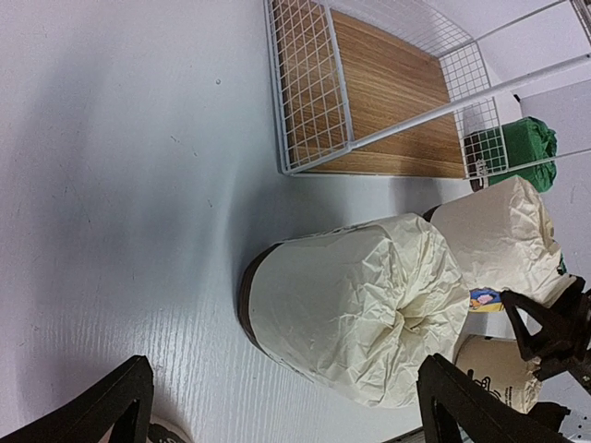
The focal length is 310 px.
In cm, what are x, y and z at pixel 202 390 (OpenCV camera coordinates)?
(-6.2, 13.0, 20.4)

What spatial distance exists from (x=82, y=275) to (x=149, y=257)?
0.05 metres

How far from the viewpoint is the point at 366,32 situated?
0.32 meters

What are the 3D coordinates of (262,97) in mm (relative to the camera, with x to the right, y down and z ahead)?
(-20, -100, 253)

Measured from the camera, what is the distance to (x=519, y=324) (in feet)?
0.80

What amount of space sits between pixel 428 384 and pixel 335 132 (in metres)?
0.23

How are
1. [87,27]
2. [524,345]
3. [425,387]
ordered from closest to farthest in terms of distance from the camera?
[425,387] → [87,27] → [524,345]

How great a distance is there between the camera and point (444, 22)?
1.057ft

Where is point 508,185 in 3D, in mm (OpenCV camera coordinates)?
(200, -28, 235)

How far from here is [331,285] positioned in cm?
14.6

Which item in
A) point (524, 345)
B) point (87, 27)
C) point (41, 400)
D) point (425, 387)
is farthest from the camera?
point (524, 345)

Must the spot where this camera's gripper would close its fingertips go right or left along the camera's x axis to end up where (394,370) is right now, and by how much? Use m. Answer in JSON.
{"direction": "right", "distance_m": 0.058}

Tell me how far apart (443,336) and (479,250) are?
10.9cm

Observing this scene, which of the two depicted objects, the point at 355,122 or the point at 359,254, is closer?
the point at 359,254

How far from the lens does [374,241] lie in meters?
0.15

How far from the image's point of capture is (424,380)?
89 millimetres

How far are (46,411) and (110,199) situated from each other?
159mm

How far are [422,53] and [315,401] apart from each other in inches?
17.86

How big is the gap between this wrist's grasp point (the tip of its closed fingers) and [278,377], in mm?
164

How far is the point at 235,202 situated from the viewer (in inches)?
9.17

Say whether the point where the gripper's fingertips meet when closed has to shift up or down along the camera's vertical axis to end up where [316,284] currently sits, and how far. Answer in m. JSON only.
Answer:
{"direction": "up", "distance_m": 0.019}

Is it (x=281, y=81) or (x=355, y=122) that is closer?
(x=281, y=81)

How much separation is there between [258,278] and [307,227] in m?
0.08

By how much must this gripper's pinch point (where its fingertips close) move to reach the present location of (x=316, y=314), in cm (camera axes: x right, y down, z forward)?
(1.5, -0.5, 5.4)

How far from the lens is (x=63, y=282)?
0.540 ft

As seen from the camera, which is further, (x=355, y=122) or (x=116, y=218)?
(x=355, y=122)

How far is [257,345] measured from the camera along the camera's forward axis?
217mm
